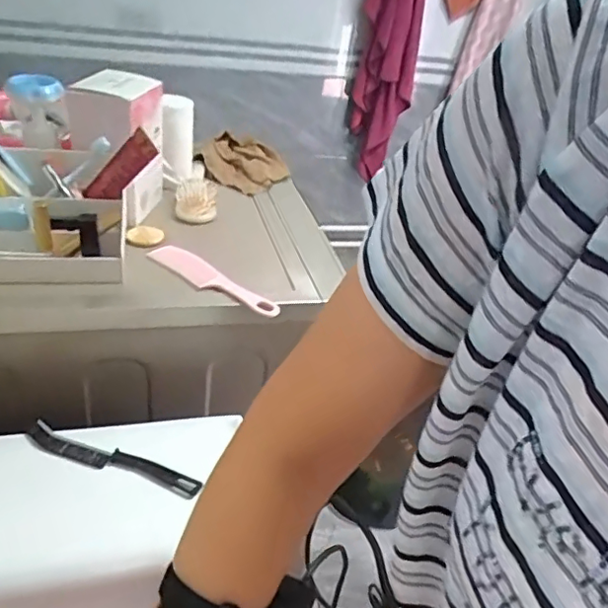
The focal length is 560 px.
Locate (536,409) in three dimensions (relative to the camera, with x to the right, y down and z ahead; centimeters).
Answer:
(9.3, 4.2, 22.7)

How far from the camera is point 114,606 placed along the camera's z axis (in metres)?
0.534

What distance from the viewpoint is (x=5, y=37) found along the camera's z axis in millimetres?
1391

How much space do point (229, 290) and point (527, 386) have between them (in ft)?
1.692

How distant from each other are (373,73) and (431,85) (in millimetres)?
259

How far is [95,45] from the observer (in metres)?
1.484

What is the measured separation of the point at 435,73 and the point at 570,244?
2.017 meters

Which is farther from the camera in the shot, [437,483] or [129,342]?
[129,342]

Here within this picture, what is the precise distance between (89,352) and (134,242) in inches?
6.73

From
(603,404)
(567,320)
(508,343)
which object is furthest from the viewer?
(508,343)

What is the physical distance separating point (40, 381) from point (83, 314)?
11.3 centimetres

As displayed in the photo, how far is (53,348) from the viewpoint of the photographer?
0.661m

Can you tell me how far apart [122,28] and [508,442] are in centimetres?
146.8

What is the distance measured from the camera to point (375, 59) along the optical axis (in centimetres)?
189.1

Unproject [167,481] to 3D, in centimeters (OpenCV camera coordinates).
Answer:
(-15.0, 19.4, 60.6)

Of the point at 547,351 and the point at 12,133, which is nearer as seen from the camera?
the point at 547,351

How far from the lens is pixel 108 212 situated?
70.7 centimetres

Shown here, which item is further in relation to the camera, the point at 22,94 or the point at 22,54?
the point at 22,54

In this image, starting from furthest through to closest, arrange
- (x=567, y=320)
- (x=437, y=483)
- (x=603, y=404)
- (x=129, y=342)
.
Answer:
(x=129, y=342)
(x=437, y=483)
(x=567, y=320)
(x=603, y=404)

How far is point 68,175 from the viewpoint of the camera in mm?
712

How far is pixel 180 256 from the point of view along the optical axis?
2.516ft

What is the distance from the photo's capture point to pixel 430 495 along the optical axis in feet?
0.980

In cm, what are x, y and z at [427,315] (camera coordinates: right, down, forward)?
(6.1, 0.6, 27.8)
